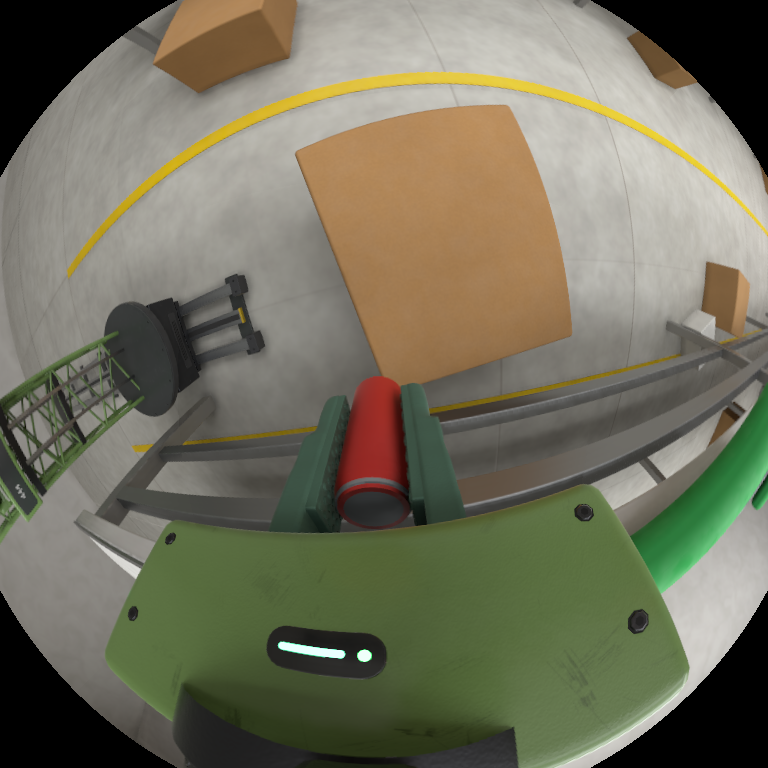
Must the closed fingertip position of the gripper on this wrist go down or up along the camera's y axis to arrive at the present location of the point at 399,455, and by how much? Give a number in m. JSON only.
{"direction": "down", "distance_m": 0.018}

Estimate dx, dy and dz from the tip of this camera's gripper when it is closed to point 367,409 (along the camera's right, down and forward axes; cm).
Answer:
(-0.4, 0.5, -3.4)

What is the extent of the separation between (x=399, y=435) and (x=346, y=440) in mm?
21

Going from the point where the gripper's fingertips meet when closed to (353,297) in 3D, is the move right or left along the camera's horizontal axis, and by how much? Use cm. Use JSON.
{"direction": "left", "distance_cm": 5.9}

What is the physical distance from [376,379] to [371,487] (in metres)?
0.07

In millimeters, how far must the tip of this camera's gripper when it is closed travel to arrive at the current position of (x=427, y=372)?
453

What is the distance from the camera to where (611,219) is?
0.67m

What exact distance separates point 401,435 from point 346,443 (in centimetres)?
2.2

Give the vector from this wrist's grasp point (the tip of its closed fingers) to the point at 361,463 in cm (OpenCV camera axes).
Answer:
(-0.4, 1.9, -6.4)

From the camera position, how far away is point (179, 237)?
73.7 centimetres

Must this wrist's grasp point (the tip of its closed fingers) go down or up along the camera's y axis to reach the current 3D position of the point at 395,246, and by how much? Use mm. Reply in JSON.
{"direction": "up", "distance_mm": 277}

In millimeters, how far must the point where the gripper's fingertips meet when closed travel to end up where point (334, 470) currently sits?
62

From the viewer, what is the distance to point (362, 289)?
1.666 feet

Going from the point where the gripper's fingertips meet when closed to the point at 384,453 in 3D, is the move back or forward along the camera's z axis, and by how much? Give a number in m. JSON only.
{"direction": "back", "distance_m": 0.060}

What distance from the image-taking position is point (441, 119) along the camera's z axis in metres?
0.34

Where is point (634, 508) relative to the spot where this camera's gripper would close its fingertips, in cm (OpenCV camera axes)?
(35.2, 16.7, 7.0)

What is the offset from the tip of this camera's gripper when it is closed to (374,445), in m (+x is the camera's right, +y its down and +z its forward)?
(0.000, 0.015, -0.057)

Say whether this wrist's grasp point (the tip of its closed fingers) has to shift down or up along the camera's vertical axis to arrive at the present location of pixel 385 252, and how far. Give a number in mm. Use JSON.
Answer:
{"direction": "up", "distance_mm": 266}

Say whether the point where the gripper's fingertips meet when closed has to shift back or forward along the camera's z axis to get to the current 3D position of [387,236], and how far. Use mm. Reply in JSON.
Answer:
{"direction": "forward", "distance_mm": 314}

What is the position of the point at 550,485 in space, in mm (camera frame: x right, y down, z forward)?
(268, 164, 343)
